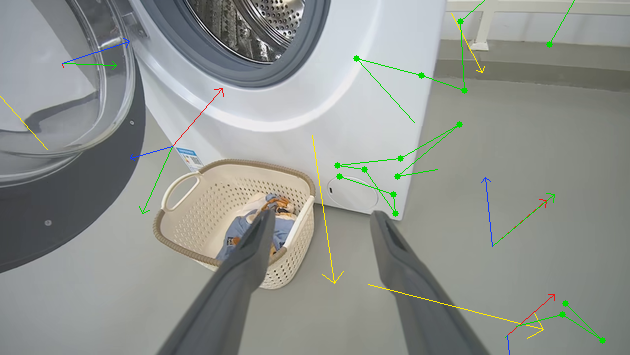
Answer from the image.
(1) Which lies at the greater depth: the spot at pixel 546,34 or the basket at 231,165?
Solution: Looking at the spot at pixel 546,34 and the basket at 231,165, the one further back is the spot at pixel 546,34.
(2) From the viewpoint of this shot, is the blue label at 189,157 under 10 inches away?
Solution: No
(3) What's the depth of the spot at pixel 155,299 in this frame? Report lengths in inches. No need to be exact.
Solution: The distance between the lens and the spot at pixel 155,299 is 19 inches.
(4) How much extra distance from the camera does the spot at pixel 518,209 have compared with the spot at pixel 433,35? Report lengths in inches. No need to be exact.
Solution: The spot at pixel 518,209 is more remote from the camera than the spot at pixel 433,35 by 10 inches.
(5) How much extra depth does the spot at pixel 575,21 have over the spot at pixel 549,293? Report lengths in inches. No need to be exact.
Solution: The distance from the camera to the spot at pixel 575,21 exceeds that to the spot at pixel 549,293 by 17 inches.
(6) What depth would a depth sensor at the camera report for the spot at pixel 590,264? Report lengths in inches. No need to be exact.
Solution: The distance from the camera to the spot at pixel 590,264 is 16 inches.
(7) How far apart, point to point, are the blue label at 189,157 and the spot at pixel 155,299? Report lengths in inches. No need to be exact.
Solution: The spot at pixel 155,299 lies at a distance from the blue label at 189,157 of about 13 inches.
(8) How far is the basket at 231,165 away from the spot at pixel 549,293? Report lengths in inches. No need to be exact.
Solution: The distance of the basket at 231,165 from the spot at pixel 549,293 is about 25 inches.
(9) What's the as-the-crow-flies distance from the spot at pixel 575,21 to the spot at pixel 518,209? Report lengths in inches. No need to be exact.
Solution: The distance from the spot at pixel 575,21 to the spot at pixel 518,209 is 35 inches.
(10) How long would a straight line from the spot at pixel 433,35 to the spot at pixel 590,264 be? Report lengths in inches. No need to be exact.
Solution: Measured in 3D, the distance from the spot at pixel 433,35 to the spot at pixel 590,264 is 19 inches.
